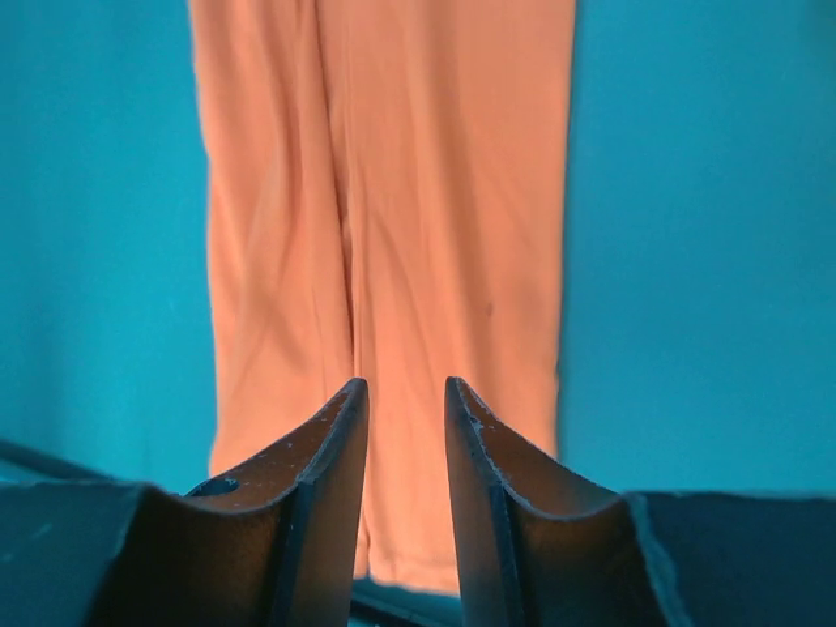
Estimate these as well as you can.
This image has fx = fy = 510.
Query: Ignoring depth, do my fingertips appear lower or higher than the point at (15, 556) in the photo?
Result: higher
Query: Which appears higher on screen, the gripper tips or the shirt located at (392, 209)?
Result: the shirt located at (392, 209)
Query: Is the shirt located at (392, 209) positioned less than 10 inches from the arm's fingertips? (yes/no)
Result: yes
